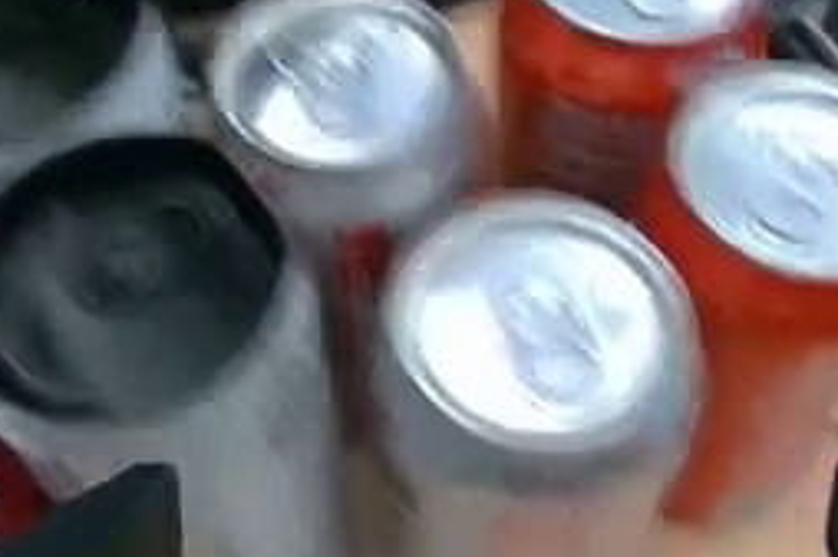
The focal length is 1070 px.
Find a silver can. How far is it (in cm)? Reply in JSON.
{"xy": [539, 364], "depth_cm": 20.0}
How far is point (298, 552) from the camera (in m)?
0.218
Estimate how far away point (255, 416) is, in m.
0.171
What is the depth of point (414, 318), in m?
0.206
